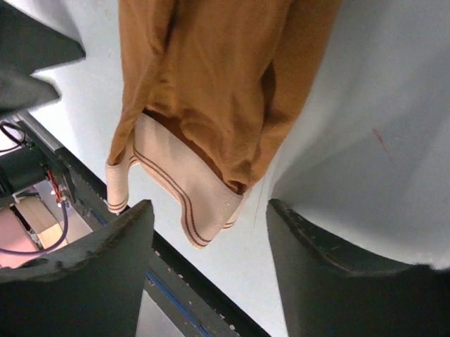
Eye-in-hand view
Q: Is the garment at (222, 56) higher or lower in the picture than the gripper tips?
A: higher
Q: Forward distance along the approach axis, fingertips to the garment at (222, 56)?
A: 0.5cm
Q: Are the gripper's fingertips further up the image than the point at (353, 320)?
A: yes
